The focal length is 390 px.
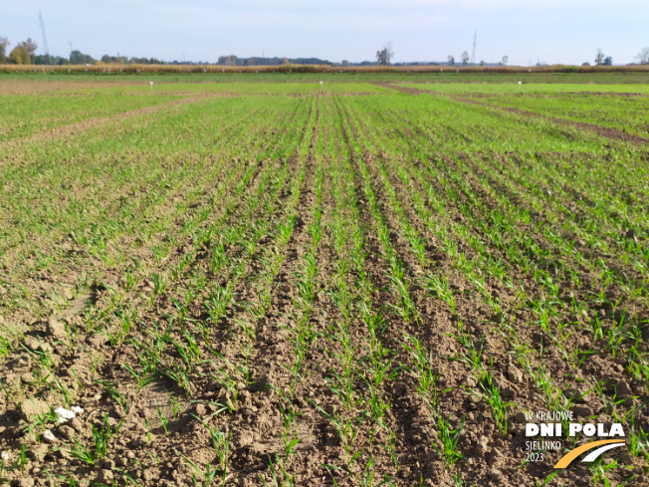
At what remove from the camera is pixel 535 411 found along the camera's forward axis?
3.19 m

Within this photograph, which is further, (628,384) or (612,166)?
(612,166)

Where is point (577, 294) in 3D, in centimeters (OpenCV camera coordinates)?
(316, 63, 489)

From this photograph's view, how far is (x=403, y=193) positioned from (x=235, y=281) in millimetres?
4936

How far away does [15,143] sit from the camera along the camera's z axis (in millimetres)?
14211

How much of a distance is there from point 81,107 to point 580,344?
29.6m

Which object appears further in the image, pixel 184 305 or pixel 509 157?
pixel 509 157

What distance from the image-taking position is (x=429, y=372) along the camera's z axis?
359 cm

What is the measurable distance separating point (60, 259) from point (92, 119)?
18.8 m

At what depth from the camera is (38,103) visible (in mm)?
26672

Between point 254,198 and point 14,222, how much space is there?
4.36 meters

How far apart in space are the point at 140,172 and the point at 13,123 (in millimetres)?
12762

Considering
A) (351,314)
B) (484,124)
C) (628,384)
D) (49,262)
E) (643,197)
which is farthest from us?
(484,124)

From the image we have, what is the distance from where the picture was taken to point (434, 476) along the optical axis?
269 cm

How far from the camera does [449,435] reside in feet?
9.87

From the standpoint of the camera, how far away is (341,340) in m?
4.09

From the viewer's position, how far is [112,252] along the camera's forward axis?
20.0 feet

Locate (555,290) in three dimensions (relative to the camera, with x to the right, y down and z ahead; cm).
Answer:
(283, 57, 479)

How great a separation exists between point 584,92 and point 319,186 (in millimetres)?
39293

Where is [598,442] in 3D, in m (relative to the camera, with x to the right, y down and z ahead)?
(2.01, 1.46, 2.87)

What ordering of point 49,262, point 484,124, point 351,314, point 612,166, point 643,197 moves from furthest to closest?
point 484,124 > point 612,166 > point 643,197 > point 49,262 > point 351,314

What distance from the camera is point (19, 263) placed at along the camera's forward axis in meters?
5.70

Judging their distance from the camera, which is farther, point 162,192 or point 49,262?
point 162,192
